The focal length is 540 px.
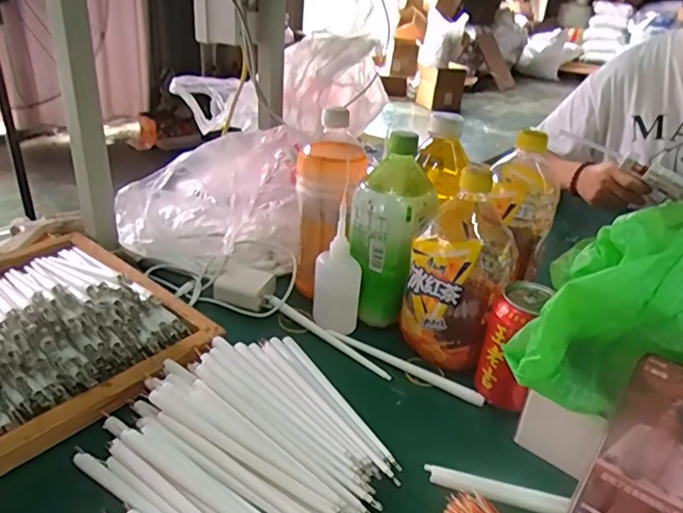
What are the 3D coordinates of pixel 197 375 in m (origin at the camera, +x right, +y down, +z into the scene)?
(-0.127, 0.105, 0.473)

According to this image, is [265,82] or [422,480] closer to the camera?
[422,480]

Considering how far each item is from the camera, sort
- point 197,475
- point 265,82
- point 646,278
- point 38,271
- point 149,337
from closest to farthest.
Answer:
point 646,278, point 197,475, point 149,337, point 38,271, point 265,82

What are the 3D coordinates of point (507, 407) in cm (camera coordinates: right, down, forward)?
(15.8, 14.3, 51.0)

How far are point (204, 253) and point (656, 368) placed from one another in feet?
1.717

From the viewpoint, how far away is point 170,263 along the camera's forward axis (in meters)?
0.698

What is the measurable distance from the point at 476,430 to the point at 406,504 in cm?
11.3

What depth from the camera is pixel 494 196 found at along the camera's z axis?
1.906 ft

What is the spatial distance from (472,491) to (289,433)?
0.155 metres

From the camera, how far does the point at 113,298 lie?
0.525m

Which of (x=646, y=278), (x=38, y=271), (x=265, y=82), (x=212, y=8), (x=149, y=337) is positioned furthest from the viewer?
(x=265, y=82)

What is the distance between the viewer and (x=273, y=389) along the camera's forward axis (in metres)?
0.498

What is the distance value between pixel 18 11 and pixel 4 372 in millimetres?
2204

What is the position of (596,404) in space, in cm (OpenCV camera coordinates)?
(20.7, 12.0, 43.5)

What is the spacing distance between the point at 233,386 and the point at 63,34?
44.0cm

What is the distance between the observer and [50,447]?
0.438 m

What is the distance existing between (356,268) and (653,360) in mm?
290

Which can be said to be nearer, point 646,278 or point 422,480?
point 646,278

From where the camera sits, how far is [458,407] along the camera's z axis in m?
0.527

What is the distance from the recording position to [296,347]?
0.576 m

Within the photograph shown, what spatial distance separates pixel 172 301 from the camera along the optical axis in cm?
60.0

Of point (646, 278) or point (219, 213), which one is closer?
point (646, 278)

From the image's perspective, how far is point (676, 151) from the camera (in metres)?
0.973
